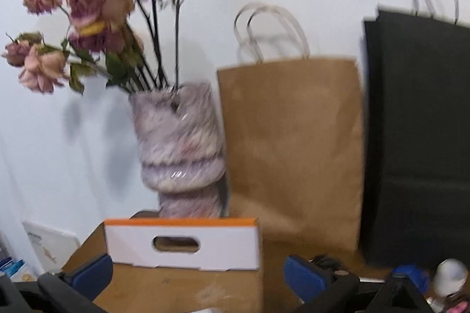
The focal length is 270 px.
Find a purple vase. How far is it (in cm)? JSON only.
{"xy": [179, 149], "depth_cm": 35.1}
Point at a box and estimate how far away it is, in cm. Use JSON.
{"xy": [185, 287], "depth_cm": 32.7}
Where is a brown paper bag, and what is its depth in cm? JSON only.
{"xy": [292, 156], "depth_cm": 34.2}
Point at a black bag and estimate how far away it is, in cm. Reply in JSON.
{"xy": [423, 135], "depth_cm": 21.6}
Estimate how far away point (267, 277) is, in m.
0.324
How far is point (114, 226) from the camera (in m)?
0.369
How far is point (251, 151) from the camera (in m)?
0.377
